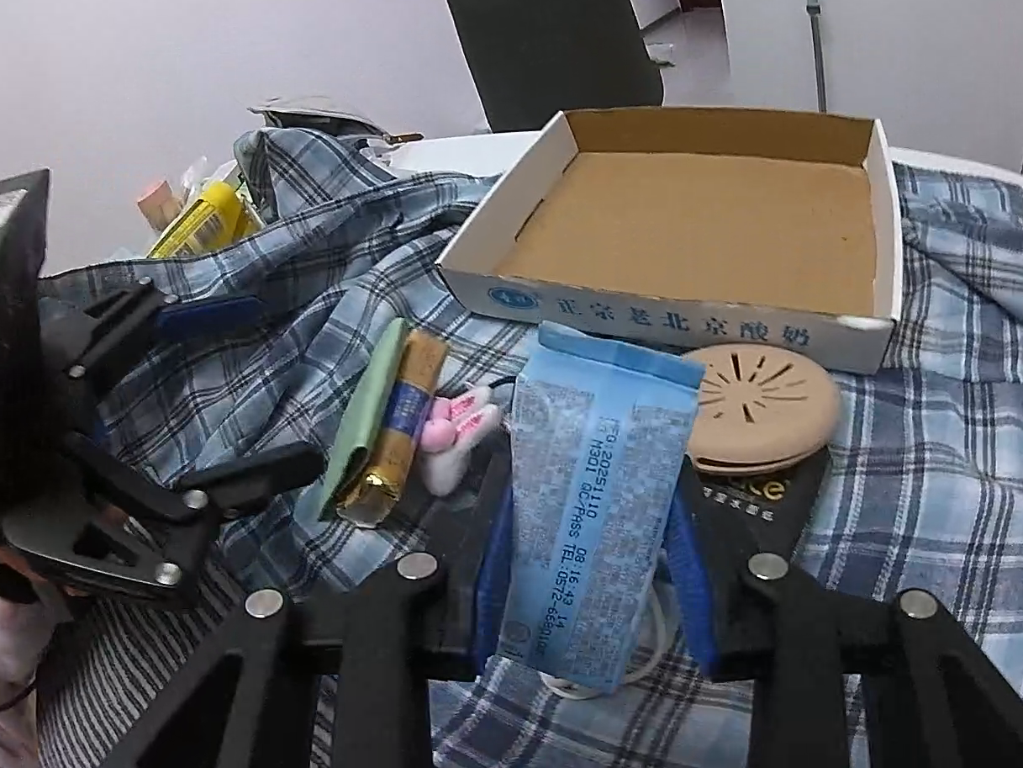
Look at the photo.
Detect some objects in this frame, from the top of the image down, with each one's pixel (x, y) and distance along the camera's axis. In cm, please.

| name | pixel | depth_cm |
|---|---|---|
| yellow bottle | [212, 223] | 32.2 |
| white cardboard box | [681, 227] | 31.4 |
| beige round case | [761, 409] | 18.5 |
| green packet | [359, 427] | 19.8 |
| pink white bunny toy | [454, 427] | 22.1 |
| white cable | [563, 688] | 15.2 |

